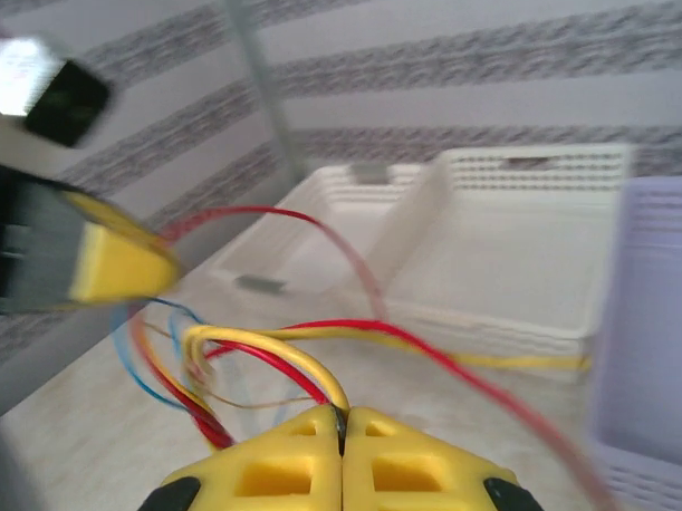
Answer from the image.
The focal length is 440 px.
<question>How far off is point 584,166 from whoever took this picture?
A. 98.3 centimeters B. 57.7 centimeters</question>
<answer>B</answer>
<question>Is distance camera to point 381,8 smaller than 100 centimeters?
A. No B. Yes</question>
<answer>B</answer>
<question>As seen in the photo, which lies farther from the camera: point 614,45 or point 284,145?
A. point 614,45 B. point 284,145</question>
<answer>B</answer>
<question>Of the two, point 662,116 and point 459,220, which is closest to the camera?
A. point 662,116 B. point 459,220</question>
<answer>A</answer>
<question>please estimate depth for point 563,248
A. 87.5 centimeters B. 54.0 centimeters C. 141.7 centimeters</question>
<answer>B</answer>
